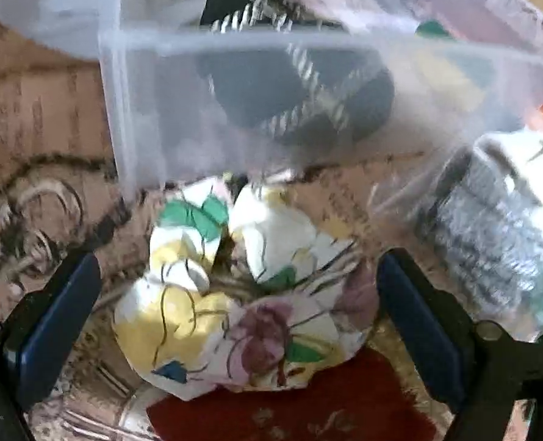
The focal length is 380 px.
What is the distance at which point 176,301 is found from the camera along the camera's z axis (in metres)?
0.109

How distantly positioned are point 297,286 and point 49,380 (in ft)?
0.240

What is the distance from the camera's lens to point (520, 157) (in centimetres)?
14.5

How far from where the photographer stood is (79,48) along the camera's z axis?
16.9cm

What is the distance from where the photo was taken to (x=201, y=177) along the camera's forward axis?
151 mm

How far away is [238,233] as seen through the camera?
127mm

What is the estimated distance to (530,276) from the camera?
0.131 meters

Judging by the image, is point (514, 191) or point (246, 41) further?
point (514, 191)

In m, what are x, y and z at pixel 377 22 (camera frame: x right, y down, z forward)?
(0.089, -0.153, 0.260)

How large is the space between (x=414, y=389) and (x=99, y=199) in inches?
5.45

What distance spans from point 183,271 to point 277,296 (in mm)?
31

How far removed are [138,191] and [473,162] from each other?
0.147 metres

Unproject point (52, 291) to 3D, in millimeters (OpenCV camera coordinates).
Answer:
(-52, 20, 80)

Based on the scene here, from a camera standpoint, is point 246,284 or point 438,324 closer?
point 438,324

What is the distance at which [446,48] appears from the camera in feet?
0.383

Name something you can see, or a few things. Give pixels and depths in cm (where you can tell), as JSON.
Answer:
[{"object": "crumpled floral cloth", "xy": [239, 306]}, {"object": "bin", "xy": [300, 44], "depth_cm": 9.7}]

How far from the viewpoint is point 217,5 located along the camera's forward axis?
0.149 m

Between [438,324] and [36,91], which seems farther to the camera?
[36,91]
